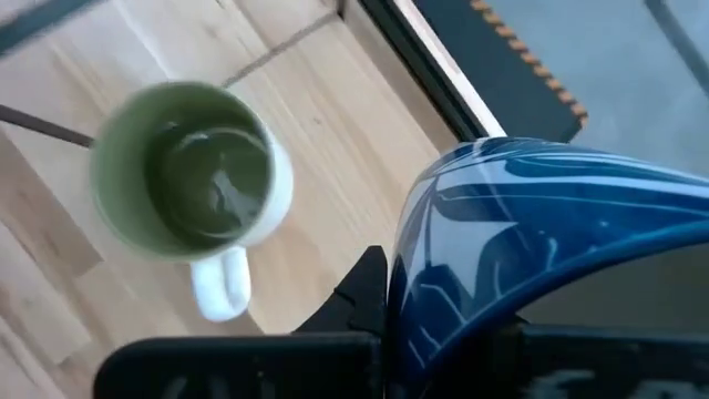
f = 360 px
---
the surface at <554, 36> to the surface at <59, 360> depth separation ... 102.3 cm.
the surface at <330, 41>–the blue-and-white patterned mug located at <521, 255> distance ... 27.1 cm.
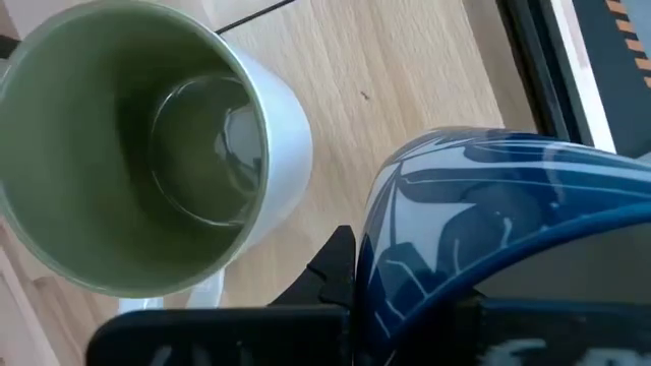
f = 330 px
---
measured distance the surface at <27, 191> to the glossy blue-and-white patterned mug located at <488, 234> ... 14.3 cm.
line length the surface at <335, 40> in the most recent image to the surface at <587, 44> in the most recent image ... 17.0 cm.
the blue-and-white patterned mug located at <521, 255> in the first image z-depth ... 6.0 cm.
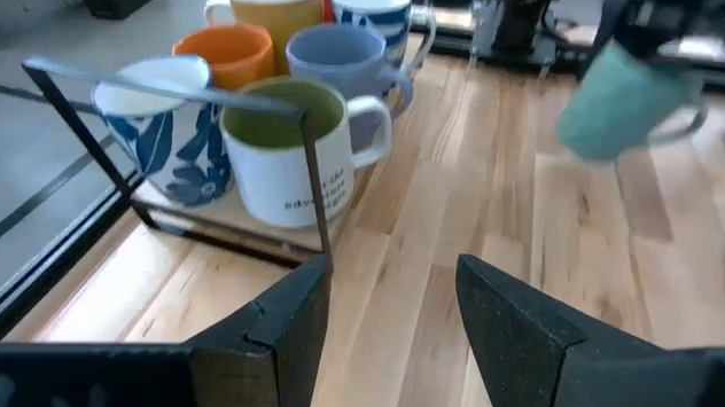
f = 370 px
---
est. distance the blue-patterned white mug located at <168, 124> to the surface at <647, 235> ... 43.7 cm.
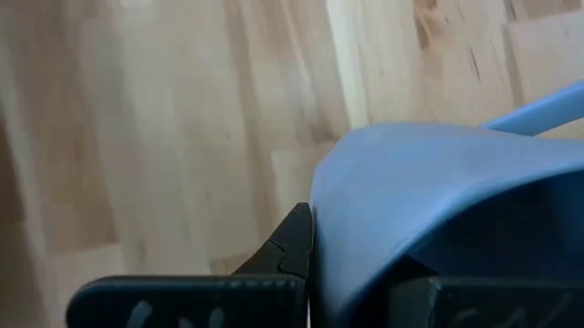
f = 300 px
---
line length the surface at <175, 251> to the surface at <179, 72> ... 9.4 cm.
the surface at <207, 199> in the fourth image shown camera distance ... 15.5 cm.
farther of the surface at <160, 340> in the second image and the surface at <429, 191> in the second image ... The surface at <429, 191> in the second image.
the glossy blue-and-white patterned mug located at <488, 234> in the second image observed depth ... 5.9 cm.
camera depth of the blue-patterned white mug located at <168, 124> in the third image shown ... 25.8 cm.
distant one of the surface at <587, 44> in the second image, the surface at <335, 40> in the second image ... The surface at <587, 44> in the second image.
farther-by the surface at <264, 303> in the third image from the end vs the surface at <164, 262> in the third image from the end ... 7.6 cm.
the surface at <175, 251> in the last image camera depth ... 15.6 cm.
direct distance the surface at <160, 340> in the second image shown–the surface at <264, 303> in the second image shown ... 17.8 cm.
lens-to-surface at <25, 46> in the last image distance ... 15.1 cm.
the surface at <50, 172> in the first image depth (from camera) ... 30.0 cm.
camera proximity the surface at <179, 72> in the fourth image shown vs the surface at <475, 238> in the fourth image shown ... The surface at <475, 238> in the fourth image shown.
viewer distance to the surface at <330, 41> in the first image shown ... 28.9 cm.
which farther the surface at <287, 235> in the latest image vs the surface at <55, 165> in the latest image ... The surface at <55, 165> in the latest image.
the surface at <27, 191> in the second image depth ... 11.2 cm.
